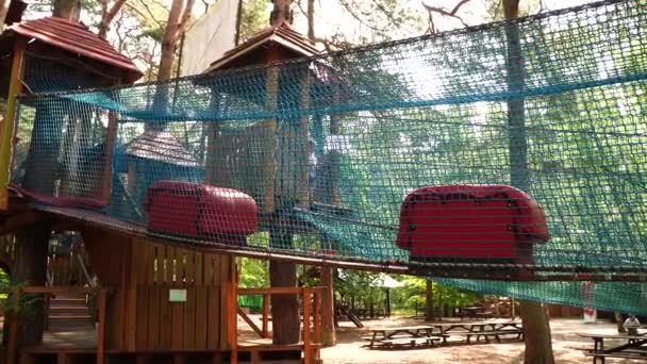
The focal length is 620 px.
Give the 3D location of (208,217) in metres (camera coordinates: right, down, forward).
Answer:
(-0.83, 0.26, 4.44)

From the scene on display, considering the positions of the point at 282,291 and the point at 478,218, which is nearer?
the point at 478,218

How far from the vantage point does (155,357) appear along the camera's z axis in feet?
25.6

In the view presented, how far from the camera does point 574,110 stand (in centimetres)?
314

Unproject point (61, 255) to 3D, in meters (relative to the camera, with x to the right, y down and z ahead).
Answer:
(-5.51, 1.55, 13.02)

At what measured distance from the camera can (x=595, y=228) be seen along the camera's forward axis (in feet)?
10.4

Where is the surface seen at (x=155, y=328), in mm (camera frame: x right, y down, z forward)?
(-2118, 1849, 7832)

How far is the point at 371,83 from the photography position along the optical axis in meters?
3.64

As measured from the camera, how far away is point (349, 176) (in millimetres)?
3912

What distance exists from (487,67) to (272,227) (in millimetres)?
1989

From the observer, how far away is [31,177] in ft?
21.0

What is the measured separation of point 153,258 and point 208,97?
400cm

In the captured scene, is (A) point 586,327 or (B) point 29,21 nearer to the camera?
(B) point 29,21

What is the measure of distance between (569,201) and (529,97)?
59cm

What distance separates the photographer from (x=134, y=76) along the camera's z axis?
7.67m

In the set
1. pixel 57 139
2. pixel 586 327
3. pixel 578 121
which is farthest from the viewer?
pixel 586 327

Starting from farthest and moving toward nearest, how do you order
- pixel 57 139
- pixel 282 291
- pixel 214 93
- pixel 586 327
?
1. pixel 586 327
2. pixel 282 291
3. pixel 57 139
4. pixel 214 93

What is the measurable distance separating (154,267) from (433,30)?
6650 mm

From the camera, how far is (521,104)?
3.32 meters

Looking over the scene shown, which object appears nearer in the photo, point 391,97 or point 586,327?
point 391,97

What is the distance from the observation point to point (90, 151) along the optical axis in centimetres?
597

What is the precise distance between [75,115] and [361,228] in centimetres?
332

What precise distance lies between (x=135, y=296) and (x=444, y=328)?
9.80m
